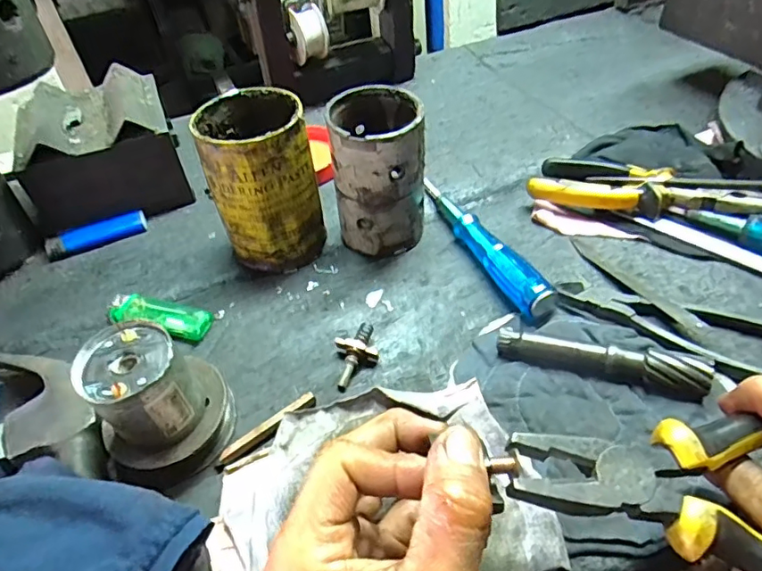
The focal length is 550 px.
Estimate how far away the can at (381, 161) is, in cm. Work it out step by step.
Opposite edges: (373, 84), (379, 258)
Real span: about 13.0 cm
Span in the image = sqrt((379 - 373)^2 + (258 - 84)^2) = 174 px
Depth = focal length * real span / span in the image = 550 * 13.0 / 174 = 41.1 cm
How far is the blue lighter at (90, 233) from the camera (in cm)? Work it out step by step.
Opposite edges: (45, 251), (146, 220)
Real span: about 8.9 cm
Span in the image = sqrt((146 - 45)^2 + (251 - 220)^2) = 106 px
Depth = focal length * real span / span in the image = 550 * 8.9 / 106 = 46.2 cm
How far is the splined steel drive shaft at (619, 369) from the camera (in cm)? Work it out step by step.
Opposite edges: (498, 336), (712, 386)
Real span: about 12.9 cm
Span in the image = sqrt((712 - 498)^2 + (386 - 336)^2) = 220 px
Depth = focal length * real span / span in the image = 550 * 12.9 / 220 = 32.2 cm
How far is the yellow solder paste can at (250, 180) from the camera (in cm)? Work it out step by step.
Opposite edges: (240, 88), (276, 273)
Real span: about 13.9 cm
Span in the image = sqrt((276 - 240)^2 + (273 - 88)^2) = 188 px
Depth = focal length * real span / span in the image = 550 * 13.9 / 188 = 40.7 cm
